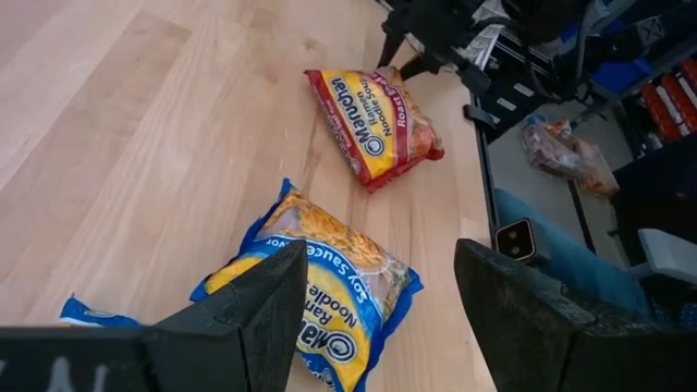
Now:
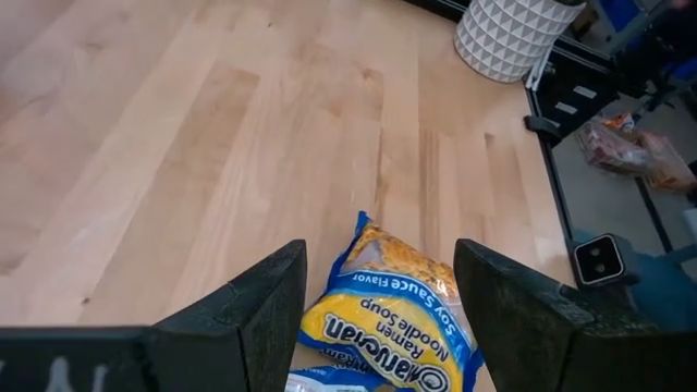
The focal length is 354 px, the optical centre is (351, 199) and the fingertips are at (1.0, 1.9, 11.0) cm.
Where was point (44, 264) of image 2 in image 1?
out of view
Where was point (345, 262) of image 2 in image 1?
[263, 228]
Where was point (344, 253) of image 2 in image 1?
[262, 218]
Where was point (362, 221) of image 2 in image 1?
[285, 188]
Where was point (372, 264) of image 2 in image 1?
[289, 230]
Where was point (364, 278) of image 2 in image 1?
[278, 243]
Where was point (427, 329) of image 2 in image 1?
[338, 296]
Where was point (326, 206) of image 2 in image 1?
[251, 171]
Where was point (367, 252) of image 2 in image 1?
[285, 217]
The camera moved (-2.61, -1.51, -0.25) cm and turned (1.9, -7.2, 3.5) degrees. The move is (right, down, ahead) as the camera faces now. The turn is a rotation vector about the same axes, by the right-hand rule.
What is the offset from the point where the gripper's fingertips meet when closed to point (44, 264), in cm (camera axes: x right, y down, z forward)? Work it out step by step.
In image 1: out of view, so can't triangulate
Estimated depth: about 22.3 cm
Right of the camera: about -19.7 cm
Down from the camera: about 4.1 cm
Offset = (right, down, depth) - fingertips = (-19.7, 4.1, 22.3) - (1.0, 1.9, 11.0) = (-20.7, 2.2, 11.3) cm
Between the fingers? no
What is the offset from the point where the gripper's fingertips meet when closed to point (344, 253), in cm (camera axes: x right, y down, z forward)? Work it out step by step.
In image 1: (262, 218)
Lens distortion: small
With the camera's turn undone = (262, 218) rotated by (-1.9, 7.2, -3.5) degrees = (310, 233)
Disparity in x = 310 - 344 = -34 px
Pixels from centre = 310 - 351 = -41 px
Depth = (focal length * move right - pixels from centre * move ahead) / disparity = (354 * (-2.61) - (-41) * (-0.25)) / (-34) = (-923.94 - 10.25) / (-34) = -934.19 / (-34) = 27.5 cm
Right of the camera = (x - centre x) * depth / focal length = (344 - 351) * 27.5 / 354 = -0.5 cm
Down from the camera = (y - centre y) * depth / focal length = (253 - 199) * 27.5 / 354 = 4.2 cm
Offset = (right, down, depth) - fingertips = (-0.5, 4.2, 27.5) - (1.0, 1.9, 11.0) = (-1.5, 2.3, 16.5) cm
Between the fingers? no
